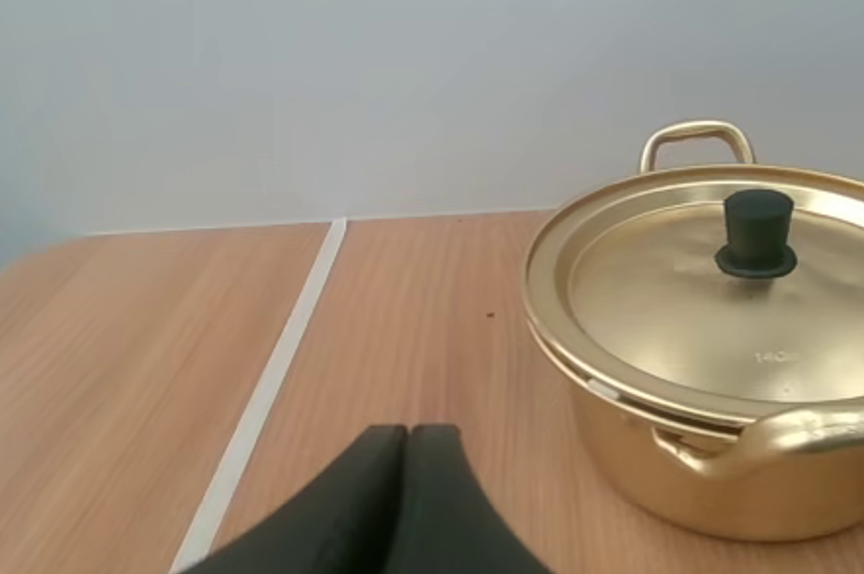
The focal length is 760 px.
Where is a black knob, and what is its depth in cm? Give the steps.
Location: (759, 231)
Endpoints: (756, 188), (756, 278)
Size in the image = 278 − 188 = 90 px
Physical size ≈ 3.1 cm
Distance = focal length × physical size ÷ size in the image = 760 × 3.1 ÷ 90 = 26.2 cm
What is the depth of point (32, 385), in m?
0.382
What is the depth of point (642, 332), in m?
0.256
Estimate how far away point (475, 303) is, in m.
0.409
